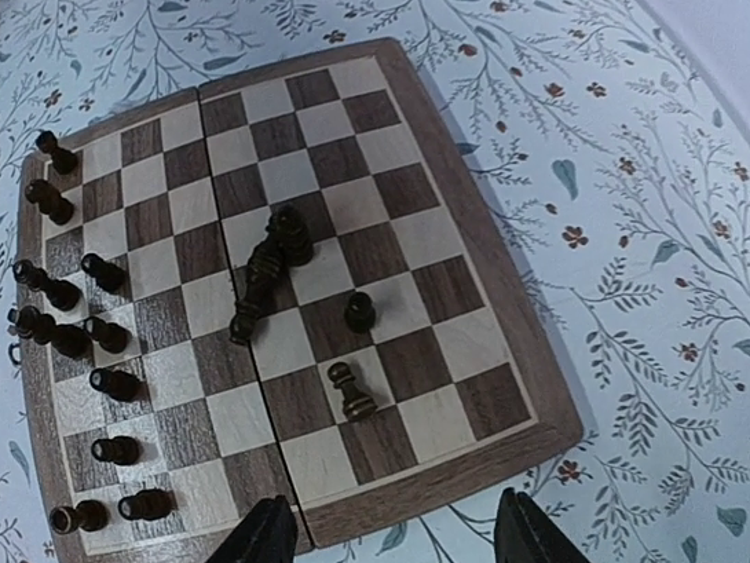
### How far does the board at (336, 135) sit to either side of the jaws?
a) right 3.0 centimeters
b) left 3.0 centimeters
b

### How far does the small pawn at (43, 194) sit to either side of the jaws?
a) right 19.7 centimeters
b) left 19.7 centimeters
b

### Seen from my wrist camera, is the board at (336, 135) above or below my line, and how far?
a) up 4.9 centimeters
b) down 4.9 centimeters
a

### What forward advance puts the fingertips level with the small pawn at (43, 194)?
a) 25.6 centimeters
b) 15.5 centimeters
c) 9.3 centimeters
d) 42.5 centimeters
b

### Along the gripper's pointing direction, would the board at (336, 135) lie beyond a 9.7 centimeters advance?
a) Yes
b) No
a

